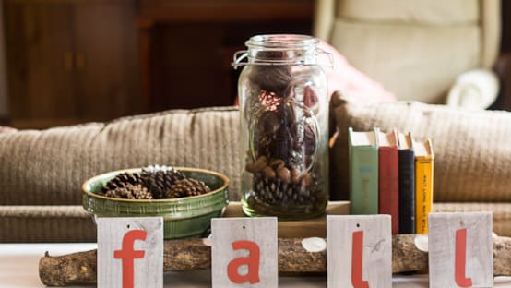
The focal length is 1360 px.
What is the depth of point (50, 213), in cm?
224.6
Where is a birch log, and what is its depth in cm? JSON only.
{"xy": [293, 260], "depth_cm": 199.4}
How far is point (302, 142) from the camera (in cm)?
207.8
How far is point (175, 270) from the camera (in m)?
2.03
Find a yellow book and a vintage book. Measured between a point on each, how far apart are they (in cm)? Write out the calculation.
Yellow book: at (423, 185), depth ≈ 203.9 cm
Vintage book: at (389, 176), depth ≈ 202.7 cm
Difference across the image ≈ 5.3 cm
Depth difference = 203.9 - 202.7 = 1.2 cm
Total distance = sqrt(difference across the image^2 + depth difference^2) = sqrt(5.3^2 + 1.2^2) = 5.4 cm
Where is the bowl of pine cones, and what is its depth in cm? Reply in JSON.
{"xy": [160, 197], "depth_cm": 206.8}
